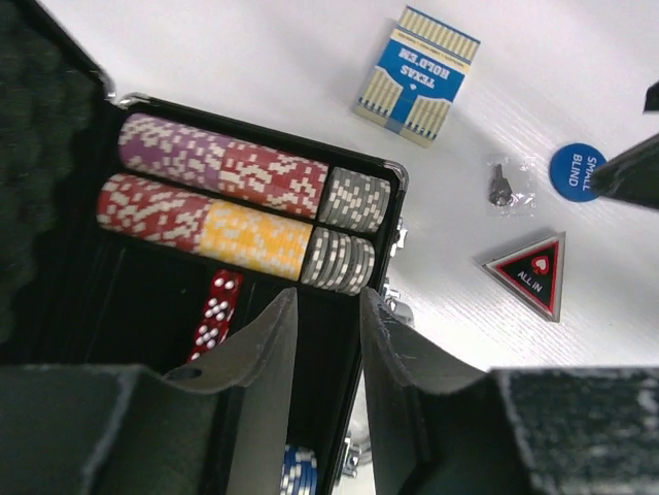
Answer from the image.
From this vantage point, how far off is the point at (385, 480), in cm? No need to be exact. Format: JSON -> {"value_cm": 8}
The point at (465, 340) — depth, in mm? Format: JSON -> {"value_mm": 303}
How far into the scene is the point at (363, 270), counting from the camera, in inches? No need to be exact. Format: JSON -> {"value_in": 10}
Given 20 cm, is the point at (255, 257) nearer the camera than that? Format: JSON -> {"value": false}
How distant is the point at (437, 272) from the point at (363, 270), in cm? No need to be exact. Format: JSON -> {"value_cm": 8}
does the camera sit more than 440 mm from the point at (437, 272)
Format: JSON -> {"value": false}
